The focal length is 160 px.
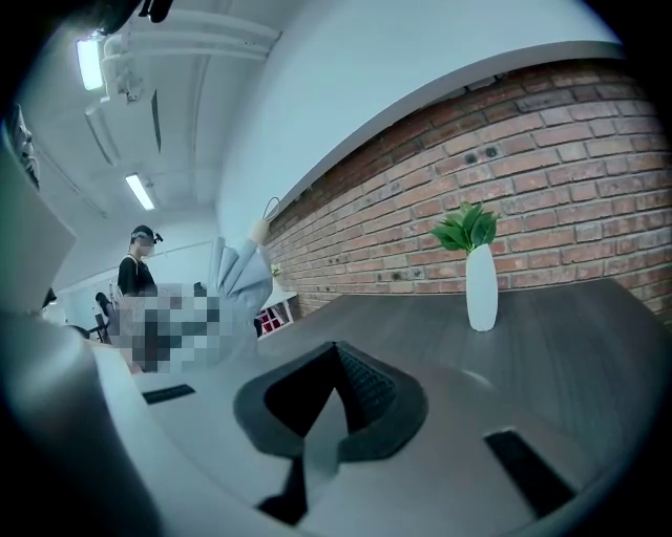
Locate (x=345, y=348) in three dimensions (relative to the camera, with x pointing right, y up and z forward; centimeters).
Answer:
(0.7, -5.5, 9.6)

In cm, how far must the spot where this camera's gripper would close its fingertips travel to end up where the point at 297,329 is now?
60.0

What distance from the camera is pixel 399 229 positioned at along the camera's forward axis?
2.019 ft

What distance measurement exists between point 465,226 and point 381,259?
1.431ft

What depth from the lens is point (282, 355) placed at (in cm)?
47.1

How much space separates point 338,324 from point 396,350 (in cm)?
27.6

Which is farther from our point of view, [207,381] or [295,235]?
[295,235]

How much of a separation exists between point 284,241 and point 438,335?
1.309 metres

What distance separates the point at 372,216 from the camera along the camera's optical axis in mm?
692

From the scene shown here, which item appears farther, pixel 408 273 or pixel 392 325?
pixel 408 273

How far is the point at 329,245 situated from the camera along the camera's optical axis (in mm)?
946

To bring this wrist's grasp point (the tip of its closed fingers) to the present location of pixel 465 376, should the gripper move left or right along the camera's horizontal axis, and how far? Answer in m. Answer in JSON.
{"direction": "right", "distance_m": 0.248}

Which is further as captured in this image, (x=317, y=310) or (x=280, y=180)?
(x=280, y=180)

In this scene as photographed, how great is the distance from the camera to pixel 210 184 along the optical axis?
2.720 meters

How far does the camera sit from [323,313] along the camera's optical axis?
74.7 cm

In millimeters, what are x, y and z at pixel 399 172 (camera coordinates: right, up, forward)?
(249, 360, 547)

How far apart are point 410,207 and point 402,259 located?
21.6cm

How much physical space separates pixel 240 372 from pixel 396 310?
574mm

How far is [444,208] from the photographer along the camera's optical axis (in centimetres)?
47.4

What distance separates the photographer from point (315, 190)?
0.903 meters

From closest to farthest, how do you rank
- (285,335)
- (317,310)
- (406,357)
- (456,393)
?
(456,393) → (406,357) → (285,335) → (317,310)

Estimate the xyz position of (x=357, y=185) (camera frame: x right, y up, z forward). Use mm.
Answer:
(102, 373, 697)

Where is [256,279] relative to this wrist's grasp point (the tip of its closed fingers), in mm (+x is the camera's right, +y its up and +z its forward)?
(-84, 36, 64)

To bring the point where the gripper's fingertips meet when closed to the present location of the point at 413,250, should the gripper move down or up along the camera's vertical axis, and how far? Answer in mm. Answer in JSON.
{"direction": "up", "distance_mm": 110}

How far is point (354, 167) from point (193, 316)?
78.6 cm

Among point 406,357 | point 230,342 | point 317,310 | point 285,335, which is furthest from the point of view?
point 317,310

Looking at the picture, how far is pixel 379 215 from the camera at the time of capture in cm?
66.4
